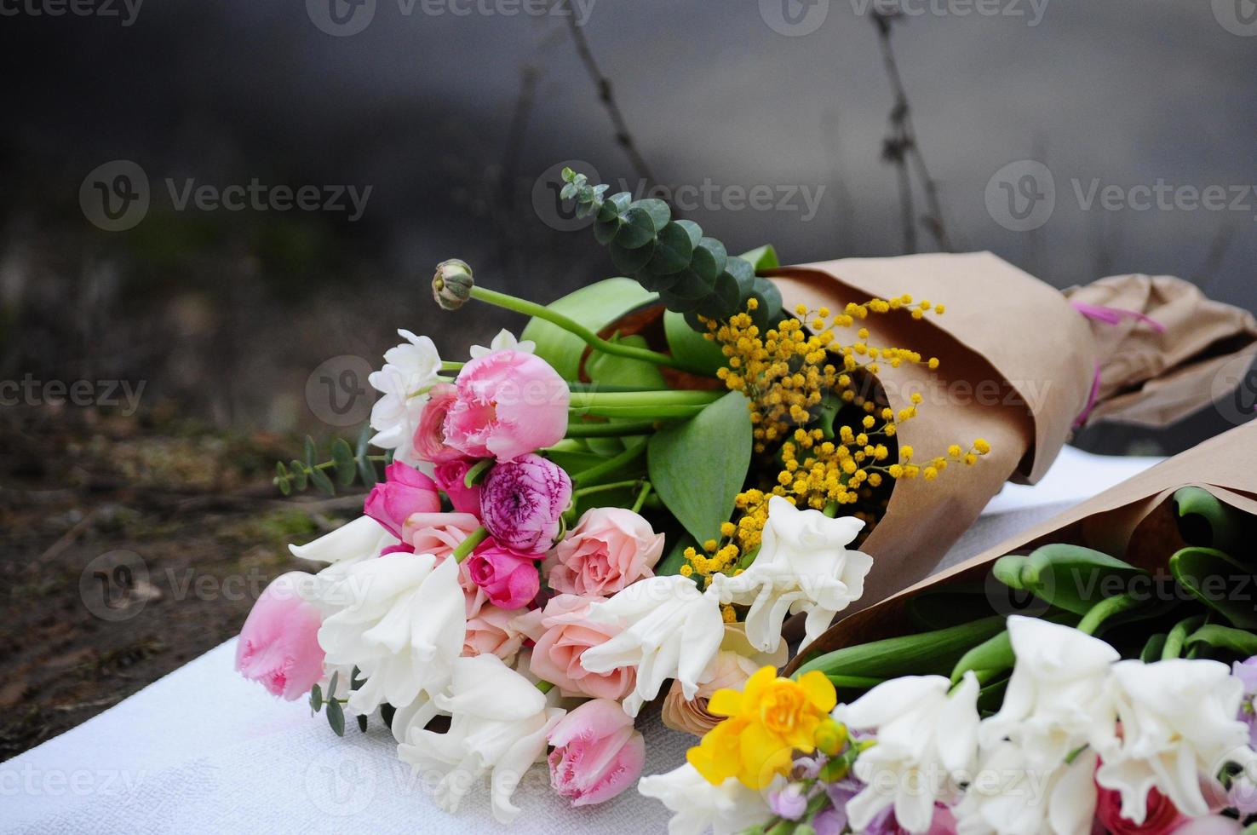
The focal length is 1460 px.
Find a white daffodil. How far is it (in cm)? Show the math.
Location: (483, 734)
Edges: (440, 805), (518, 673)
Span in the image = √((518 − 440)² + (805 − 673)²) = 153 px
True span ≈ 6.3 cm
Depth = focal length × true span / span in the image = 1460 × 6.3 / 153 = 60.1 cm
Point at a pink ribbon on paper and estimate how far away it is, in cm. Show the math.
Location: (1106, 319)
Edges: (1077, 428), (1119, 307)
Span in the image = √((1119 − 1077)² + (428 − 307)²) = 128 px
True span ≈ 7.7 cm
Depth = focal length × true span / span in the image = 1460 × 7.7 / 128 = 87.8 cm
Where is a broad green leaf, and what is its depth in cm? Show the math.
Location: (703, 464)
Edges: (685, 528), (728, 393)
Span in the image = √((728 − 685)² + (528 − 393)²) = 142 px
True span ≈ 6.7 cm
Depth = focal length × true span / span in the image = 1460 × 6.7 / 142 = 68.9 cm
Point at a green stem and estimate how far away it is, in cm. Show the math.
Location: (570, 327)
Edges: (472, 290), (678, 367)
Span in the image = √((678 − 472)² + (367 − 290)²) = 220 px
True span ≈ 10.6 cm
Depth = focal length × true span / span in the image = 1460 × 10.6 / 220 = 70.3 cm
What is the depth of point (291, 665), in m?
0.646
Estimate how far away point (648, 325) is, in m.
0.801
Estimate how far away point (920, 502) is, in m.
0.654
